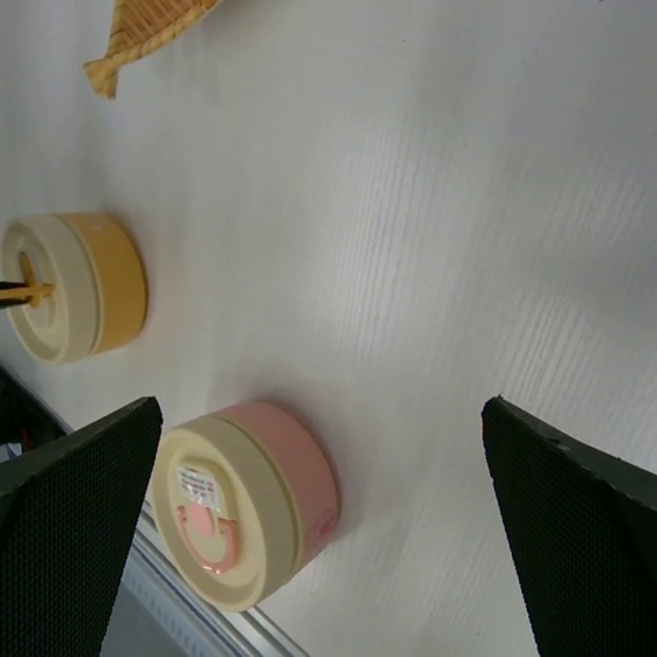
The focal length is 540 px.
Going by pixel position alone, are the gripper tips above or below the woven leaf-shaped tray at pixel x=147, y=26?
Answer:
below
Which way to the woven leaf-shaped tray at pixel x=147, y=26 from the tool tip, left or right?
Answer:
left
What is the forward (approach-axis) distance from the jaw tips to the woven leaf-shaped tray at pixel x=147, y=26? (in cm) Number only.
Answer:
25.2
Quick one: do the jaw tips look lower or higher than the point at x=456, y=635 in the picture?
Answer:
higher
